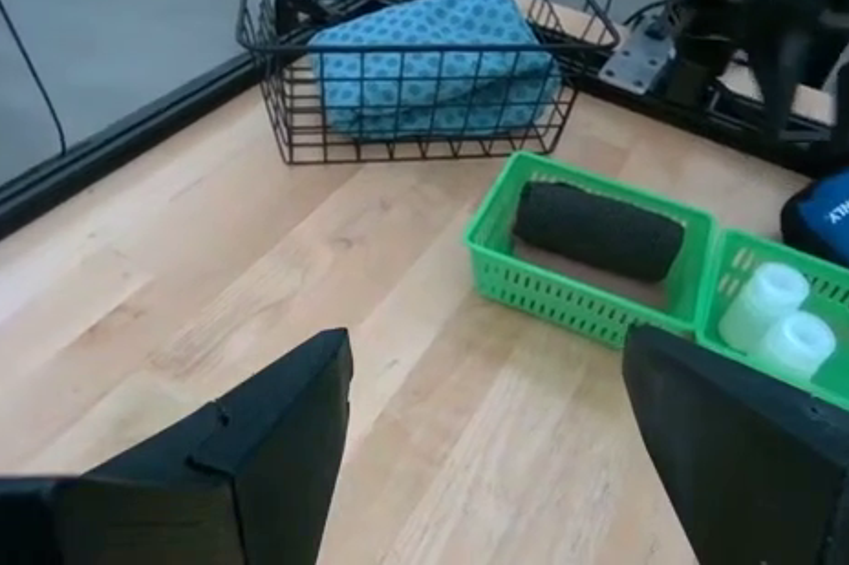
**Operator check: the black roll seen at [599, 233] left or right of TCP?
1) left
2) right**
2

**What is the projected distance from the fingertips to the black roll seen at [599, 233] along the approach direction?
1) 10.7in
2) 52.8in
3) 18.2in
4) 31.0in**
1

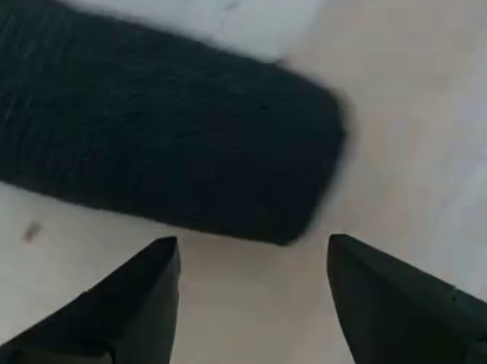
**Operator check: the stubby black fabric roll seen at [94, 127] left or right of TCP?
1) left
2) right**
1

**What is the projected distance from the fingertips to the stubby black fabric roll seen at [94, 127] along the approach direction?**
0.3in.

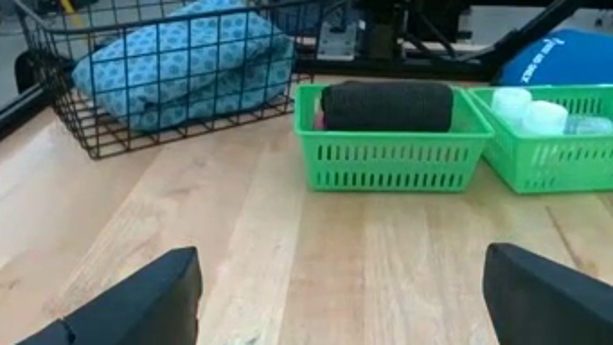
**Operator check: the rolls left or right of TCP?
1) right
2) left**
1

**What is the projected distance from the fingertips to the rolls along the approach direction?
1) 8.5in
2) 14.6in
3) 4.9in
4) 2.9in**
2

